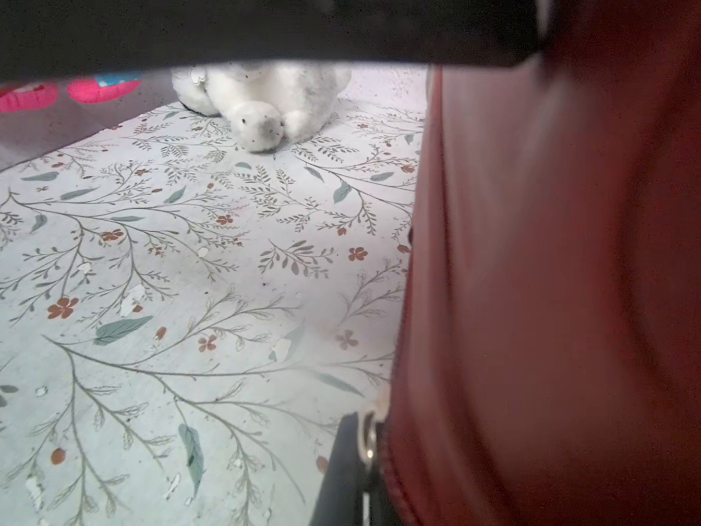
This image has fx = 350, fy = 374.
Operator: Compare the surface at [324, 395] with the surface at [237, 260]: which one is closer to the camera?
A. the surface at [237, 260]
B. the surface at [324, 395]
Robot: B.
Operator: Find the distance between the surface at [270, 172] and the camera.
A. 400 mm
B. 251 mm
Robot: A.
Operator: Does the surface at [55, 518] or the surface at [370, 241] sit farther from the camera?
A. the surface at [370, 241]
B. the surface at [55, 518]
Robot: A.
Operator: Do you think the surface at [292, 445] or the surface at [7, 160] is closer to the camera?
A. the surface at [7, 160]
B. the surface at [292, 445]
Robot: B.
Operator: Estimate the distance that separates the surface at [237, 260] and the surface at [370, 241].
A. 57 mm
B. 113 mm
Robot: B.
Operator: Straight-line distance, the surface at [292, 445] to the surface at [55, 518]?
A. 149 mm
B. 106 mm
C. 293 mm
D. 209 mm
Robot: B.
